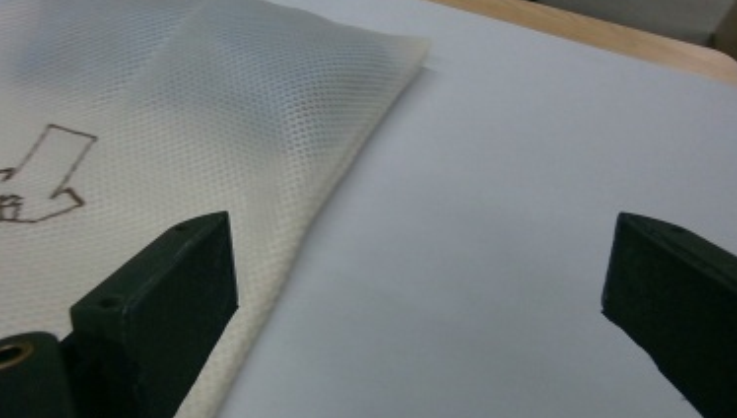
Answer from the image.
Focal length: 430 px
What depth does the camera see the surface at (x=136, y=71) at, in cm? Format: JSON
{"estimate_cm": 26.4}
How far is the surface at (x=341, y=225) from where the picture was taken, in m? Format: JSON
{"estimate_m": 0.224}
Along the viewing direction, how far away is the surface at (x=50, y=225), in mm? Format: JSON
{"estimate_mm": 216}
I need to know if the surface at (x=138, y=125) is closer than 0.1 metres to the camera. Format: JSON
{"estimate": false}
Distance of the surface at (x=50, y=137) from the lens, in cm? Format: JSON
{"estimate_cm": 24.9}
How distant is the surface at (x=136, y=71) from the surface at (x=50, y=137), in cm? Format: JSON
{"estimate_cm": 6.1}
